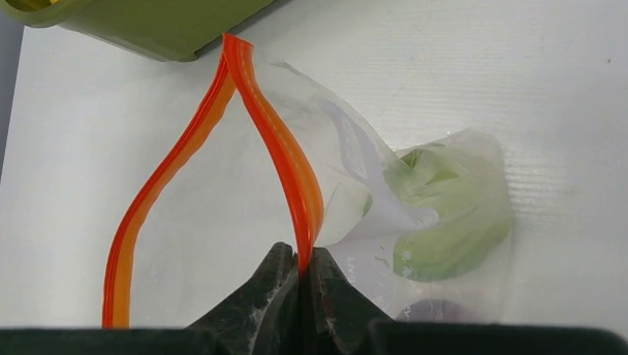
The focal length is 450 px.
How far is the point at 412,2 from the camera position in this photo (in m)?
0.396

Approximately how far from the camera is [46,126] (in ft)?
1.906

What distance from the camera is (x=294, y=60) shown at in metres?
0.437

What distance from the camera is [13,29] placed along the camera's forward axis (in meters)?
0.644

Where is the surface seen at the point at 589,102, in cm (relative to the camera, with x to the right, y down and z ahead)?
(20.2, -5.5, 33.0)

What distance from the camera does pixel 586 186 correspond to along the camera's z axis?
323mm

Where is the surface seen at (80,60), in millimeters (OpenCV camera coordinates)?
(-299, -149, 567)

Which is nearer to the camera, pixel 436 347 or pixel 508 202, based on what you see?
pixel 436 347

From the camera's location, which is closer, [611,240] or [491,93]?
[611,240]

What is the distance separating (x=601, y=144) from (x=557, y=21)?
101 millimetres

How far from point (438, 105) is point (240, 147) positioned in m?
0.193

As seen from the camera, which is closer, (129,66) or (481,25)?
(481,25)

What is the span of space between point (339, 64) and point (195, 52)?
17.1 cm

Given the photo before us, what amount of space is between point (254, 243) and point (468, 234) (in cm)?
20.0

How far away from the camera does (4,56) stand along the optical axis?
63.4 centimetres

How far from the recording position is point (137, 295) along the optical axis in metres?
0.486

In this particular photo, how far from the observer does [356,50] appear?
41.2cm

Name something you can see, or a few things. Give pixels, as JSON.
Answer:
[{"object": "thin red-orange zipper strip", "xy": [276, 149]}]
